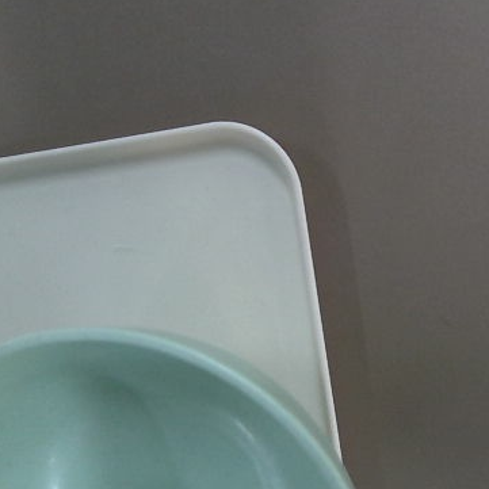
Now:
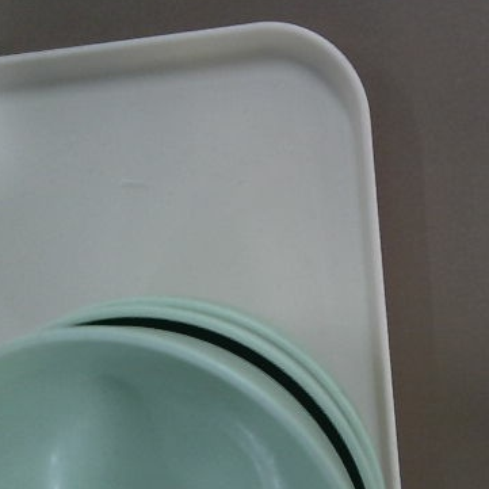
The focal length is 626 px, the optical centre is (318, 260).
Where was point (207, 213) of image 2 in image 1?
[181, 269]
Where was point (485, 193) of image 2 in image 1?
[397, 243]
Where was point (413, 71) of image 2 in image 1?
[334, 152]
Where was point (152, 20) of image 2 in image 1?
[131, 122]
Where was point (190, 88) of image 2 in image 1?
[162, 173]
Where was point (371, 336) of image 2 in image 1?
[315, 361]
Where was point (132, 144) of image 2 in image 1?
[119, 218]
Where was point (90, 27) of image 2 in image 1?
[83, 129]
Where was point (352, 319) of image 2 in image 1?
[299, 347]
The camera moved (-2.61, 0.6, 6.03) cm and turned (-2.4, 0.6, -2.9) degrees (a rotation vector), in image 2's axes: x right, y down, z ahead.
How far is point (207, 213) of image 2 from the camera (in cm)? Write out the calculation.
In image 1: (181, 269)
Lens distortion: small
With the camera's turn undone = (181, 269) rotated by (2.4, -0.6, 2.9) degrees = (174, 236)
Disparity in x = 174 - 207 = -33 px
Pixels from centre = 174 - 318 = -144 px
Depth = (focal length · move right - pixels from centre · move ahead) / disparity = (626 · (-2.61) - (-144) · 6.03) / (-33) = (-1633.86 - (-868.32)) / (-33) = -765.54 / (-33) = 23.2 cm
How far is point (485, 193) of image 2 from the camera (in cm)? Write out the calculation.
In image 1: (397, 243)
Lens distortion: small
With the camera's turn undone = (397, 243) rotated by (2.4, -0.6, 2.9) degrees = (392, 221)
Disparity in x = 392 - 485 = -93 px
Pixels from centre = 392 - 318 = 74 px
Depth = (focal length · move right - pixels from centre · move ahead) / disparity = (626 · (-2.61) - 74 · 6.03) / (-93) = (-1633.86 - 446.22) / (-93) = -2080.08 / (-93) = 22.4 cm
